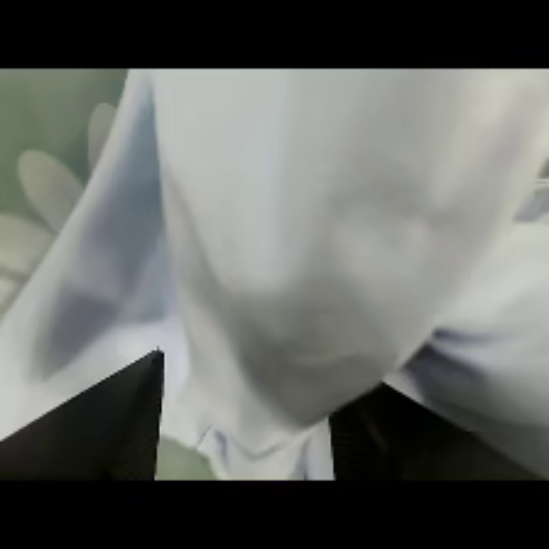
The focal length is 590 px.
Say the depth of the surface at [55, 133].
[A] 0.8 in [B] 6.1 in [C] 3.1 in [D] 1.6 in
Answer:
B
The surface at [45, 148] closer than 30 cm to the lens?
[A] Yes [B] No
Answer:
A
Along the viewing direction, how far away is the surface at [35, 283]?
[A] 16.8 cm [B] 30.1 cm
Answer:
A
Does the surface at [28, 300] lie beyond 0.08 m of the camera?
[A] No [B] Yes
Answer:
B
